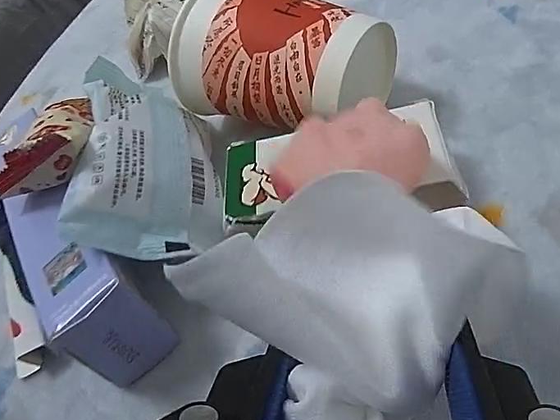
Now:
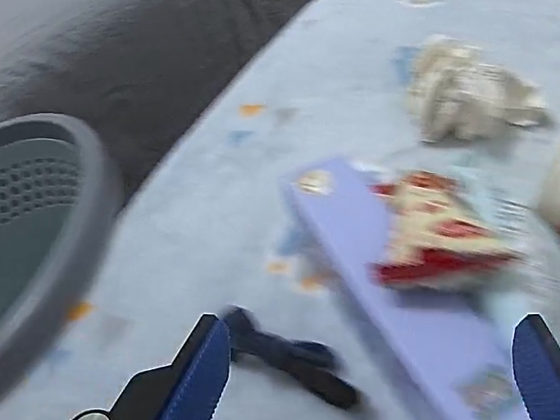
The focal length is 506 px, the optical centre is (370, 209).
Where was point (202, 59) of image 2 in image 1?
hidden
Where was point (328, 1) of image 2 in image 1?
out of view
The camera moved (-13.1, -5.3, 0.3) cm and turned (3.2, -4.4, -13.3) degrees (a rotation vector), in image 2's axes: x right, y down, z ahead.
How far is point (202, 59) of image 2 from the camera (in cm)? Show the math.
In image 1: hidden, so can't triangulate
Depth by eye ≈ 67.0 cm
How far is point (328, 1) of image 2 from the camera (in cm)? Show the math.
In image 1: out of view, so can't triangulate
Depth by eye ≈ 45.3 cm
